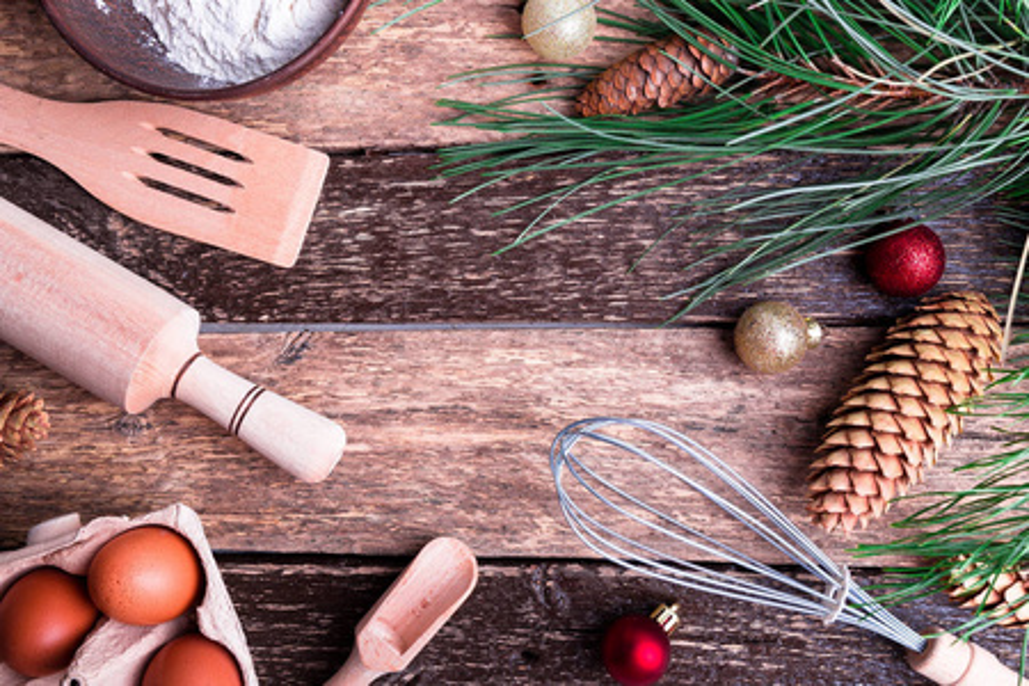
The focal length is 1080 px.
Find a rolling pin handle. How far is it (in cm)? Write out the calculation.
Location: (264, 419)
Edges: (181, 371), (337, 460)
Size in the image = √((337 - 181)² + (460 - 371)²) = 180 px
Real size ≈ 8.3 cm
Distance = focal length · real size / size in the image = 1080 · 8.3 / 180 = 49.8 cm
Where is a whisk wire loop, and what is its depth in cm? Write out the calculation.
Location: (680, 533)
Edges: (552, 451), (922, 643)
Size in the image = √((922 - 552)² + (643 - 451)²) = 417 px
Real size ≈ 20.0 cm
Distance = focal length · real size / size in the image = 1080 · 20.0 / 417 = 51.8 cm
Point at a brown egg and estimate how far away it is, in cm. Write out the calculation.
Location: (145, 577)
Edges: (90, 586), (200, 565)
Size in the image = √((200 - 90)² + (586 - 565)²) = 112 px
Real size ≈ 4.7 cm
Distance = focal length · real size / size in the image = 1080 · 4.7 / 112 = 45.3 cm
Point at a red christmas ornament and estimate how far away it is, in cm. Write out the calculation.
Location: (906, 261)
Edges: (870, 275), (943, 250)
Size in the image = √((943 - 870)² + (275 - 250)²) = 77 px
Real size ≈ 3.5 cm
Distance = focal length · real size / size in the image = 1080 · 3.5 / 77 = 49.1 cm
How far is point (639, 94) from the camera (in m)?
0.495
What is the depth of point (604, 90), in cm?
49.8
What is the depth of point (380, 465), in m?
0.529
